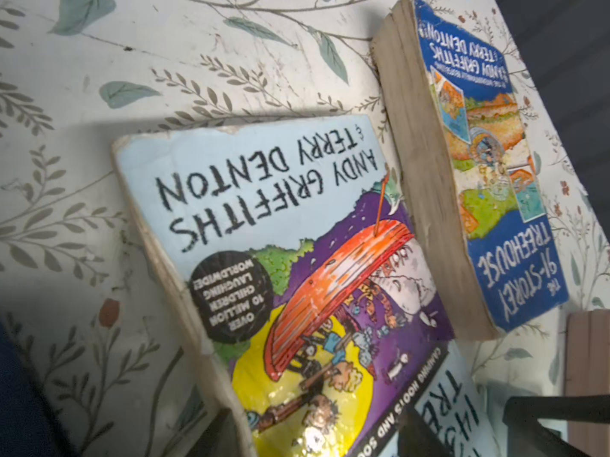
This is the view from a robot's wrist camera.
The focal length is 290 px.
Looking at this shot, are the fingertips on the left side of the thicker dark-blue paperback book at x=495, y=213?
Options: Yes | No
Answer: Yes
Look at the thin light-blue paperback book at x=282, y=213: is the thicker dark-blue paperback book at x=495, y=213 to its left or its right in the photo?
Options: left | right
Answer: right
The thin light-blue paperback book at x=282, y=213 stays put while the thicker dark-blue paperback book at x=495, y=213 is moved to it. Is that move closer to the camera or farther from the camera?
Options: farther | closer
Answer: closer
